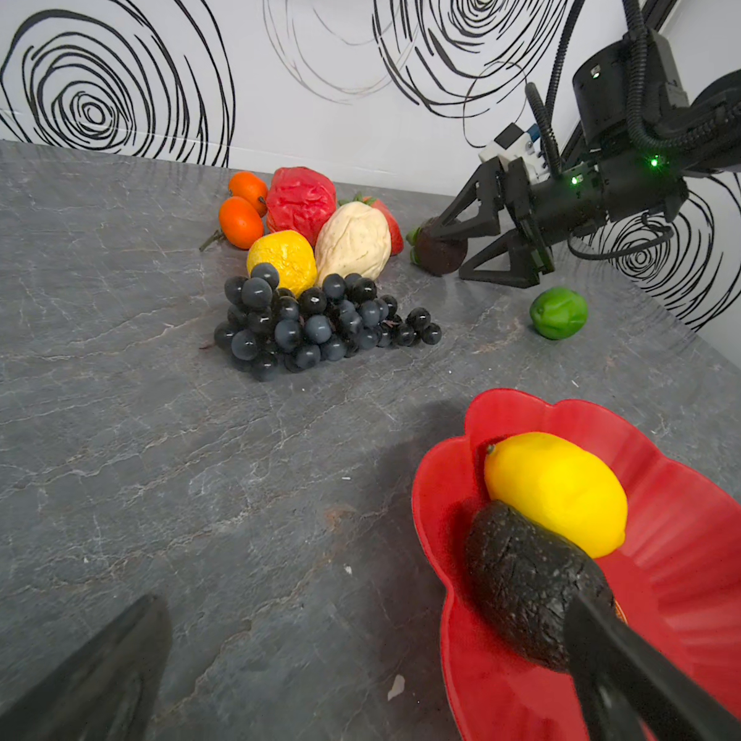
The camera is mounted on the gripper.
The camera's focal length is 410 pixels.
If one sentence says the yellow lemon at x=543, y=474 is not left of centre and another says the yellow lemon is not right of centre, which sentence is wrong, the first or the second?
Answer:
the second
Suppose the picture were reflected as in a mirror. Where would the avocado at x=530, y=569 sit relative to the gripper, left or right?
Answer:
left
